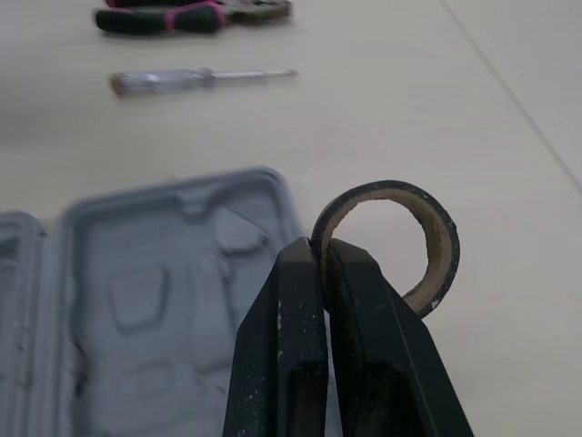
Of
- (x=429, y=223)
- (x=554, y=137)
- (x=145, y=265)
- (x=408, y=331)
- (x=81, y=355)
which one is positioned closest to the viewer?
(x=408, y=331)

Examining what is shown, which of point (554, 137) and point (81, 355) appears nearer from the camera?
point (81, 355)

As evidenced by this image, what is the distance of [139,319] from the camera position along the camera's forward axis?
17.7cm

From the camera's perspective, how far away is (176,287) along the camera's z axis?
18.5cm

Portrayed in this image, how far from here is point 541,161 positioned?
25.8 cm

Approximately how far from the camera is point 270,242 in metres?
0.197

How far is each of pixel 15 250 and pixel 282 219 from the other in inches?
5.51

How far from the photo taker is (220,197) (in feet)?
0.680

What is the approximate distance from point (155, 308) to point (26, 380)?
0.190ft

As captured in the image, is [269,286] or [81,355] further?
[81,355]

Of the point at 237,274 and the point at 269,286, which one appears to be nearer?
the point at 269,286

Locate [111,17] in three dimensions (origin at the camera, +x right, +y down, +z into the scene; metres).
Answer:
(-0.141, -0.161, 0.273)

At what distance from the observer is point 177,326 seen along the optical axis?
176 millimetres

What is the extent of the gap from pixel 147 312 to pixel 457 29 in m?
0.354

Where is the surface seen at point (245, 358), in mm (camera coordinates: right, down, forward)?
(-8, 23, 61)

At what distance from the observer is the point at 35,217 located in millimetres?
206

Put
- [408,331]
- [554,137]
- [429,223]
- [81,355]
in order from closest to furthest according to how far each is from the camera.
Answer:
1. [408,331]
2. [429,223]
3. [81,355]
4. [554,137]

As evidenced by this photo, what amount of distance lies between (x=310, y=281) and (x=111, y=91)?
0.256 m

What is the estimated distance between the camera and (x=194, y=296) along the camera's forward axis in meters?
0.183

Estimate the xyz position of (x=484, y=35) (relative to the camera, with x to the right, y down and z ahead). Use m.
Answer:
(0.179, -0.175, 0.327)

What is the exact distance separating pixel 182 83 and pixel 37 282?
16.5 centimetres

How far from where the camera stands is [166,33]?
0.291 meters

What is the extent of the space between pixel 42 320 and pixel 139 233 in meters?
0.061
